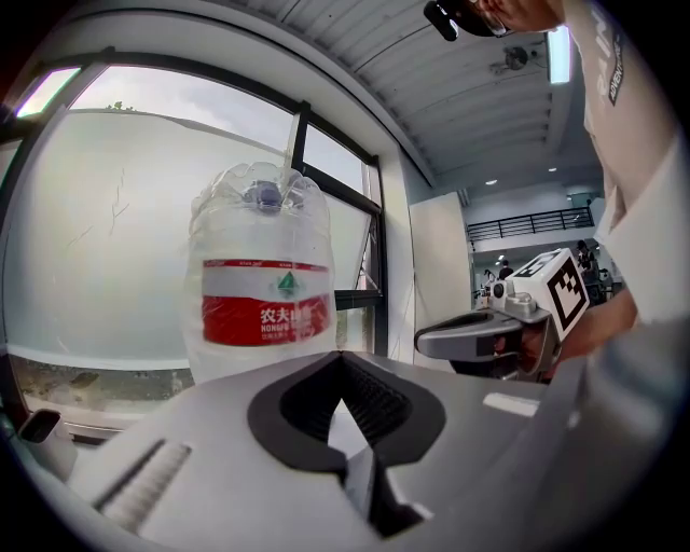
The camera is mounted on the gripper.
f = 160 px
**between the spot at (x=441, y=165) and the spot at (x=482, y=251) which is further from camera**
spot at (x=482, y=251)

**Find the depth of the spot at (x=419, y=251). [feet]**
4.1

**Range to the spot at (x=347, y=314) in feet?**
4.5

**Could you tell me how far apart the spot at (x=350, y=145) and the spot at (x=339, y=266) really are in feet?**
4.2

**Please tell me the depth of the spot at (x=339, y=266) as seen from the camera. [feet]**
4.4

